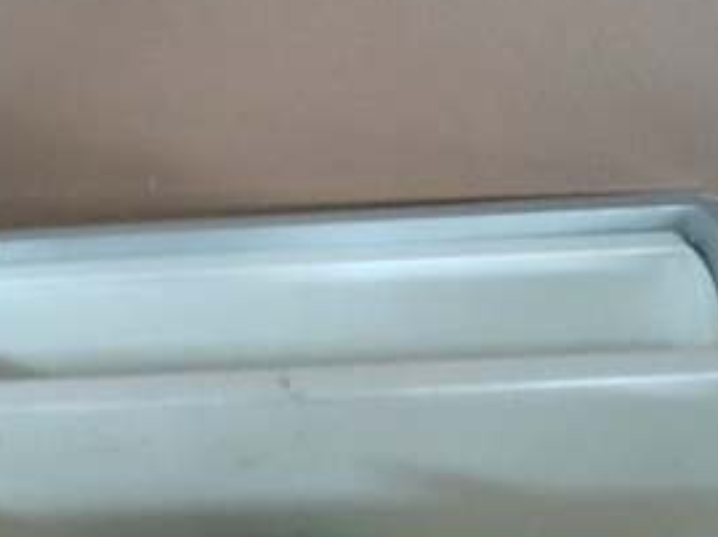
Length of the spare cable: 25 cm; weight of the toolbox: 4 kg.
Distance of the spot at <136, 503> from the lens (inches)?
About 10.3 in
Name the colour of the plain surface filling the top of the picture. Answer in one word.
Brown
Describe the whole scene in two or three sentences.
A blurry close-up shows a pale, whitish object with raised edges and a grey rim running across the lower part of the view. Behind it is a plain brown surface. The object's rim curves at a rounded corner on the right.
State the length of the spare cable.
25 cm
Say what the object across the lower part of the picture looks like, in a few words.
A pale, rimmed container or drawer-like object
